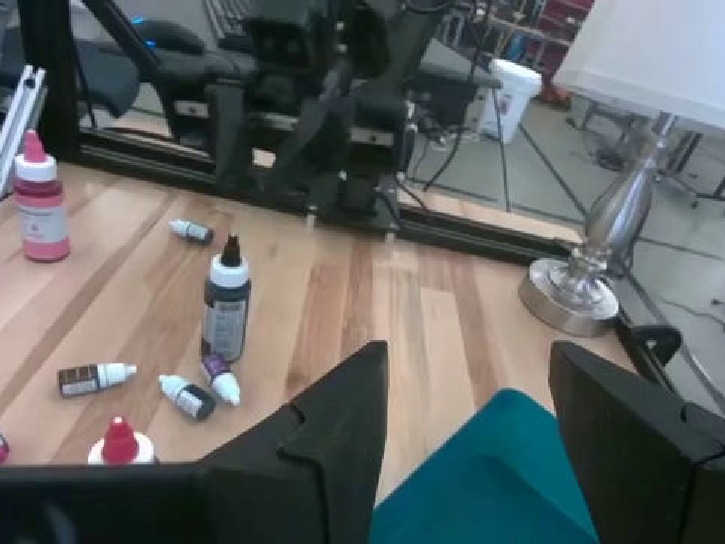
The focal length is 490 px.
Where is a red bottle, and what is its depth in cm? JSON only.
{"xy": [40, 197], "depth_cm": 41.6}
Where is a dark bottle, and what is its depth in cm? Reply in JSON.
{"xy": [228, 281], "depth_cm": 37.2}
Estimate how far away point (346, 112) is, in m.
0.36
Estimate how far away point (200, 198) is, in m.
0.61
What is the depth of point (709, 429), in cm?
6.6
